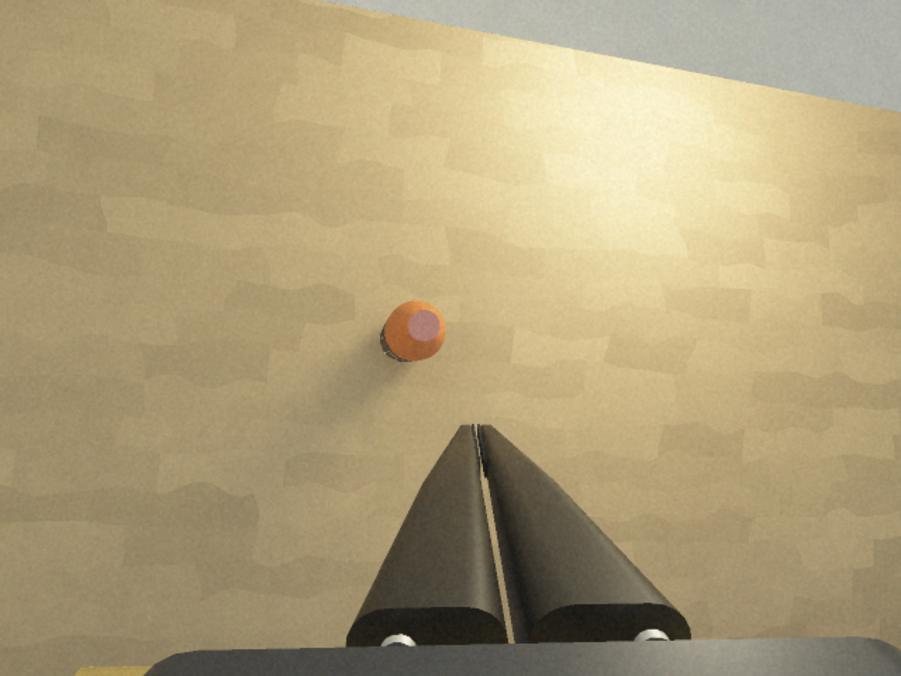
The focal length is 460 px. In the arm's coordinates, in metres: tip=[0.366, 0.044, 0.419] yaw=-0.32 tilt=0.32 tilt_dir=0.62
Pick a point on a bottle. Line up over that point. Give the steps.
Bottle: at (418, 328)
Where the gripper would land: (388, 383)
Error right in the picture ≈ 0.016 m
Error up in the picture ≈ 0.059 m
Picture right, in the arm's axes = (cos(yaw), sin(yaw)) = (cos(-0.32), sin(-0.32)) = (0.949, -0.315)
Picture up, in the arm's axes = (-sin(yaw), cos(yaw)) = (0.315, 0.949)
Move = error right × picture right + error up × picture up = 0.016 × (0.949, -0.315) + 0.059 × (0.315, 0.949) = (0.034, 0.051) m
Target = tip + move = (0.366, 0.044) + (0.034, 0.051) = (0.400, 0.095) m
Length of the move = √(0.034² + 0.051²) = 0.061 m
Already lined up (within 0.02 m)? 0.061 ≥ 0.02, so no
